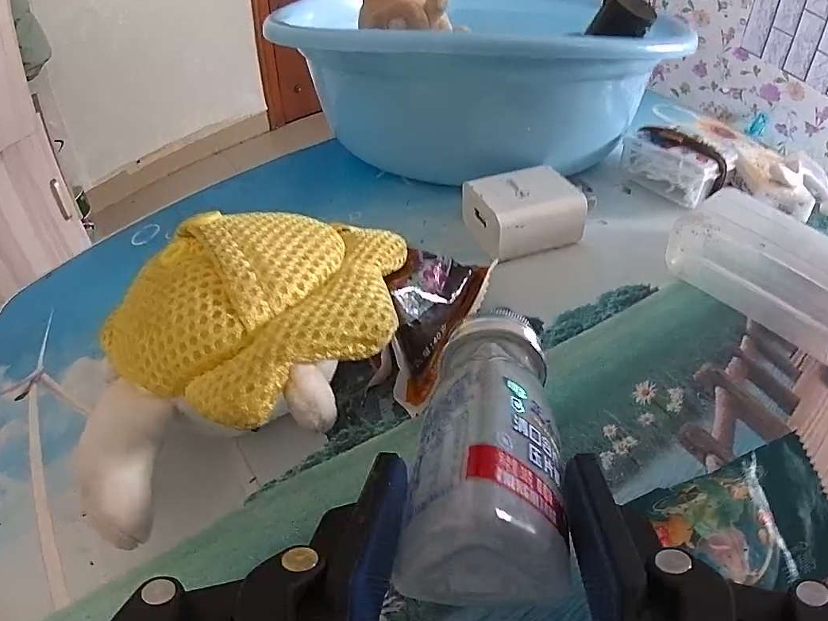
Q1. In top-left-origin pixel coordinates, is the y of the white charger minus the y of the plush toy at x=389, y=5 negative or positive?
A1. positive

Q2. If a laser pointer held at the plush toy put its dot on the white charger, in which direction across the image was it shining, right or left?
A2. right

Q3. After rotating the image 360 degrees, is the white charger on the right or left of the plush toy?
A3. right

